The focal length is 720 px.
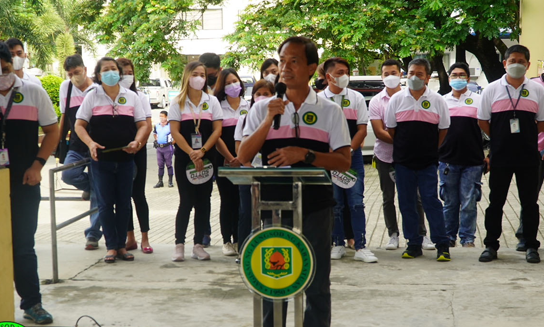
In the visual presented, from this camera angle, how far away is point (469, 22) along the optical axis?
49.6ft

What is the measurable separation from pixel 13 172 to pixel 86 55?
47.2 metres

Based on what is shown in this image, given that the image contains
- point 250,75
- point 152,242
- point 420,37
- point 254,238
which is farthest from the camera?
point 250,75

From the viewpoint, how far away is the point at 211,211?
35.8 feet

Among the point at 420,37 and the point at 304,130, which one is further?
the point at 420,37

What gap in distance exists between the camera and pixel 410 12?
15.4m

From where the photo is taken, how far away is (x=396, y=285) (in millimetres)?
5869

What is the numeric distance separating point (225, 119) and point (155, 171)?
9941 mm

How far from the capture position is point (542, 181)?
7010 mm

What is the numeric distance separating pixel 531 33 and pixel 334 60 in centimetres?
990

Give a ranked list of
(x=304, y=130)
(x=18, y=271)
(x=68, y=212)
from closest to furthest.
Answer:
(x=304, y=130)
(x=18, y=271)
(x=68, y=212)

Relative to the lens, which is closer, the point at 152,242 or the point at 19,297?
the point at 19,297

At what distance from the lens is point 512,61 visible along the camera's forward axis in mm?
6542

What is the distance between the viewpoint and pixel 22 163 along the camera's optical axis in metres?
4.97

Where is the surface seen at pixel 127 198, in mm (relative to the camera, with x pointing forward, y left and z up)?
(6899, 1378, -340)

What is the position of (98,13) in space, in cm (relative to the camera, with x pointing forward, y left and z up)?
(1972, 469, 406)

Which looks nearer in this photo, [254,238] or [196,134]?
[254,238]

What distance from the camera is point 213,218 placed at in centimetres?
1020

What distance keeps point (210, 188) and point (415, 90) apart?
223 cm

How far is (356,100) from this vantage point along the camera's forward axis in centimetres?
686

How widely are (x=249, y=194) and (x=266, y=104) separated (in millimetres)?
2347

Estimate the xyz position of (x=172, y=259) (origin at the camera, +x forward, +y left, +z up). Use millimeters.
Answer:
(6908, 953, -927)

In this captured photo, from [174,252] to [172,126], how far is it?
125cm
